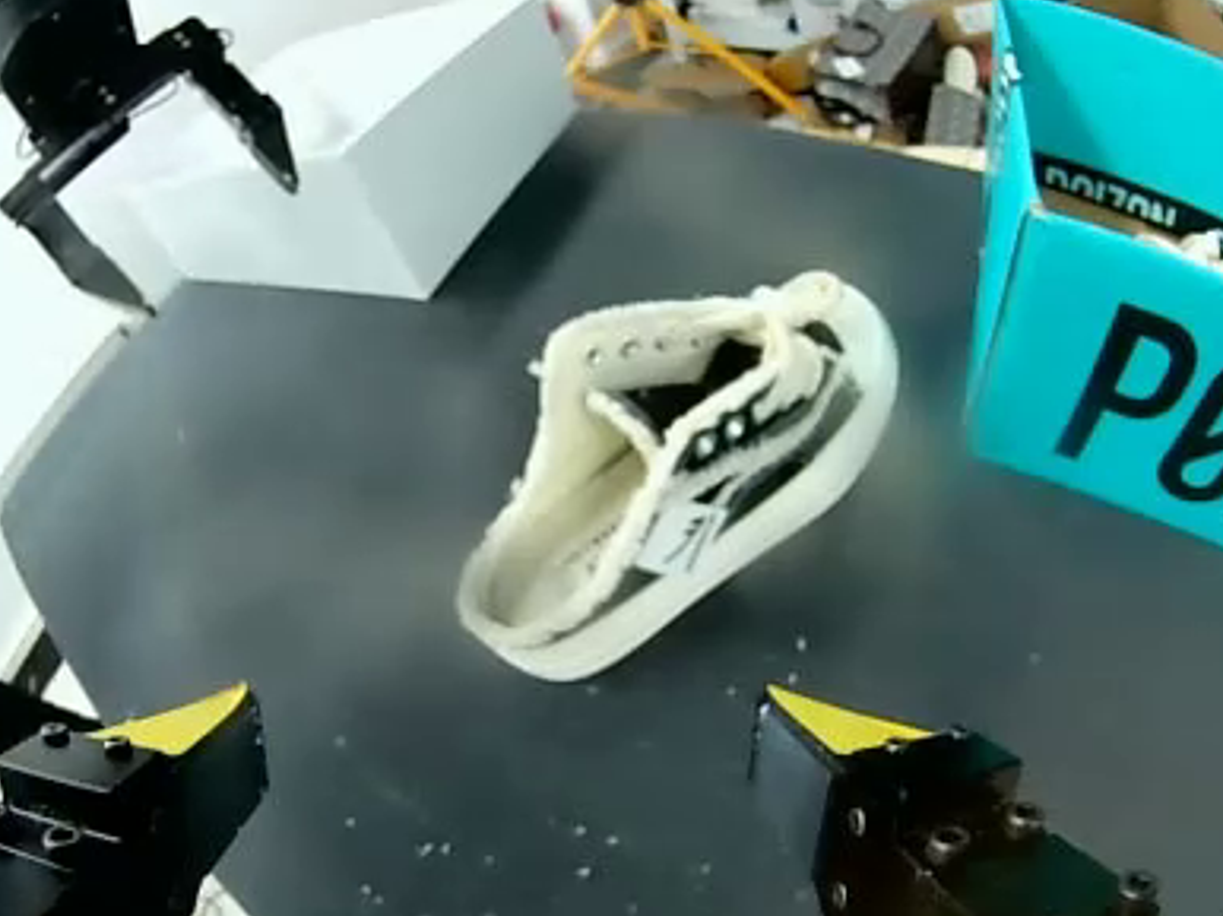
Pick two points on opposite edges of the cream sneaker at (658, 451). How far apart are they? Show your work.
Real size ≈ 13.8 cm
Opposite edges: (564, 322), (743, 568)
Apparent size = sqrt((743 - 564)^2 + (568 - 322)^2) = 304 px
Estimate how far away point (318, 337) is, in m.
0.528
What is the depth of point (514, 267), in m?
0.492
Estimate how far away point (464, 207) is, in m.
0.511
